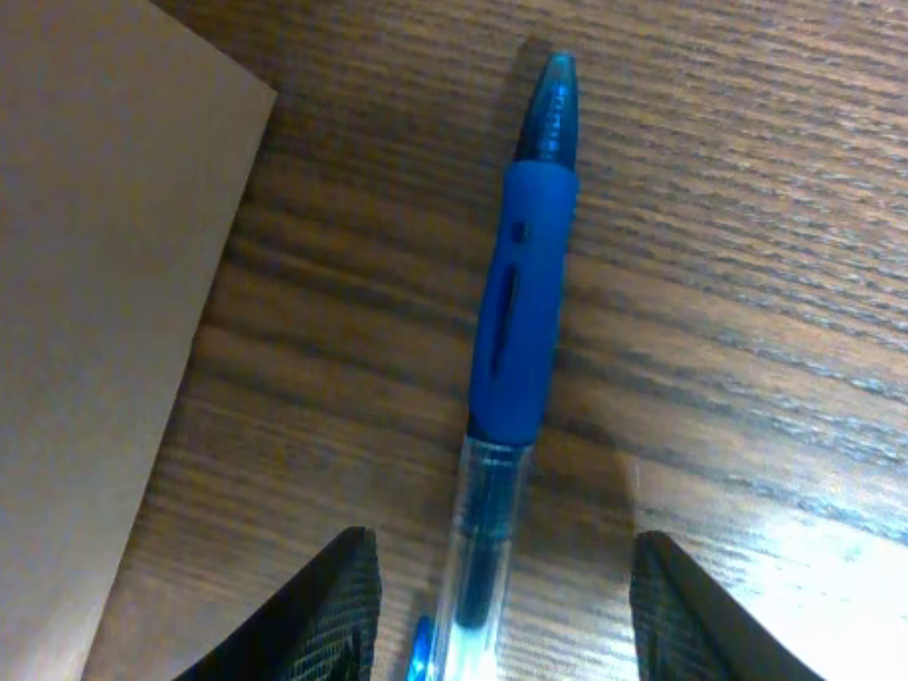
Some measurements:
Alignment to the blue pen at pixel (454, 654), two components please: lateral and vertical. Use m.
Left 0.008 m; down 0.019 m
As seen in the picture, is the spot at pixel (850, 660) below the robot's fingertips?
Yes
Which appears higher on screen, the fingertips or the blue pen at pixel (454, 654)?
The fingertips
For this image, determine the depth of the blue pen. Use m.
0.101 m
